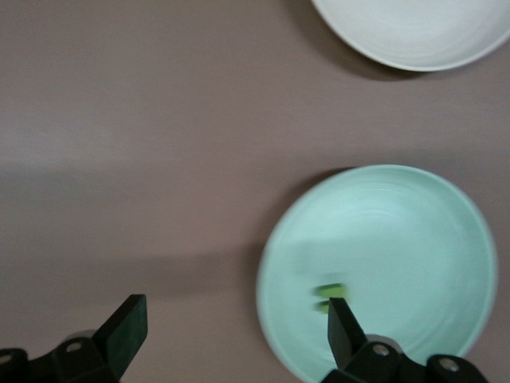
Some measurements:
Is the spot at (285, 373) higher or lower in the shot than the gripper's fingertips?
lower
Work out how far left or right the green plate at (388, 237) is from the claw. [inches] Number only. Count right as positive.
4.8
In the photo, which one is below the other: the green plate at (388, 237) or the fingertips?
the fingertips
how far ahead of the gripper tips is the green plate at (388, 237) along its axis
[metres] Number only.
0.098
